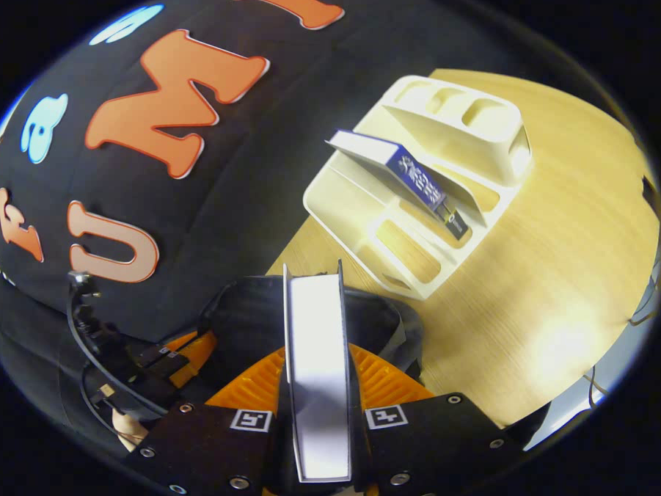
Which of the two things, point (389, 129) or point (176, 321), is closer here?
point (389, 129)

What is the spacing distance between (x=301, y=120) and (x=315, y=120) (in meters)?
0.04

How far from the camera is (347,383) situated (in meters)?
0.10

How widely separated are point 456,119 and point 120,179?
697 millimetres

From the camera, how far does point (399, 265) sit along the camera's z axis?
46.5 cm

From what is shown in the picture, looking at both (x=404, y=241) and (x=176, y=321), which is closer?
(x=404, y=241)

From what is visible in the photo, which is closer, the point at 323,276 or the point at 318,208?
the point at 323,276

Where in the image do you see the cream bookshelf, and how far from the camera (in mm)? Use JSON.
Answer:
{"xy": [351, 199], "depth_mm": 464}

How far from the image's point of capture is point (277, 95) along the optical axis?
1.336ft

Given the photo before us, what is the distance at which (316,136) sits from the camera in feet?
1.75

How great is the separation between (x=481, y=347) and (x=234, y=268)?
28.48 inches

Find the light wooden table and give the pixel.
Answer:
(557, 274)

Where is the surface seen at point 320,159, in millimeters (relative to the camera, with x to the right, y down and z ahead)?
(-21, -268, 590)

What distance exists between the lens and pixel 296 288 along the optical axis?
5.83 inches

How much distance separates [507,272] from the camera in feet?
1.02

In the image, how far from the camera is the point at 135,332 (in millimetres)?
681

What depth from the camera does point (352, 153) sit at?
11.40 inches

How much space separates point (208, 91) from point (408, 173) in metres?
0.44

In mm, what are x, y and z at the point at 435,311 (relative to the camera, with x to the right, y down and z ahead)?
(195, 130, 389)
